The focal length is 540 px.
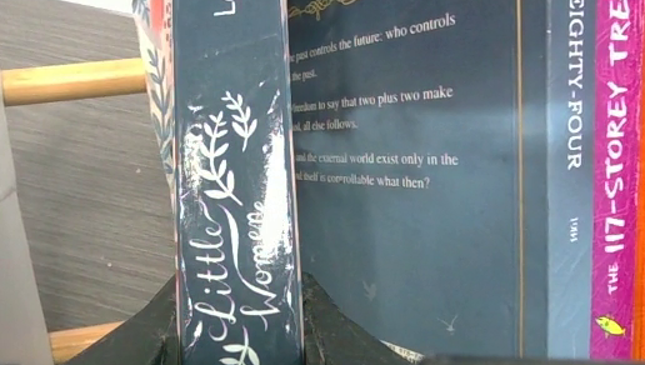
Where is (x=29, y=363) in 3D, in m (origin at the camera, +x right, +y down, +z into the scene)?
(-0.113, 0.069, 0.190)

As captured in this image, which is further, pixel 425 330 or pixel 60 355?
pixel 60 355

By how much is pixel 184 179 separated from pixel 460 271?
8.7 centimetres

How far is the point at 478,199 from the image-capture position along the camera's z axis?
14.1 cm

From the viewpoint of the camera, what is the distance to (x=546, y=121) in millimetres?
128

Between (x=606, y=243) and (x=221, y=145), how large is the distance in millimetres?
104

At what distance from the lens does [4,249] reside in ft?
0.61

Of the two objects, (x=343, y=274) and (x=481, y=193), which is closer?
(x=481, y=193)

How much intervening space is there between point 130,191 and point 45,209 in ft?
0.17

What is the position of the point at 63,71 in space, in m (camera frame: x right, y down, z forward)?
(-0.107, -0.046, 0.213)

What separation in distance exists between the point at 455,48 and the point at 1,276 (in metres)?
0.17

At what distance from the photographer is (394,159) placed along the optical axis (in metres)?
0.16

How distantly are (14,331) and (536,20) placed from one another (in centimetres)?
19.0

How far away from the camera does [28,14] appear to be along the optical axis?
43.4 centimetres

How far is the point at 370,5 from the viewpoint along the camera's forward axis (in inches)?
6.02

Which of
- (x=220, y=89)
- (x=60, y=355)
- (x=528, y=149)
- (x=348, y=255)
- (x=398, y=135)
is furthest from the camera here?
(x=60, y=355)

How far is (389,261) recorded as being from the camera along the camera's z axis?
16.5cm

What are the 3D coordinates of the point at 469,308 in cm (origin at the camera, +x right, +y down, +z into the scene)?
(3.8, 3.4, 14.7)

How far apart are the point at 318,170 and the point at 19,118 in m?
0.28

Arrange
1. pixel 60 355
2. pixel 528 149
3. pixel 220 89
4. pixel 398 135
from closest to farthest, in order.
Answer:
1. pixel 220 89
2. pixel 528 149
3. pixel 398 135
4. pixel 60 355

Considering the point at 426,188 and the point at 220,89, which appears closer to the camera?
the point at 220,89

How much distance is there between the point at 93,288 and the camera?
28.5 cm

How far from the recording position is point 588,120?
135mm
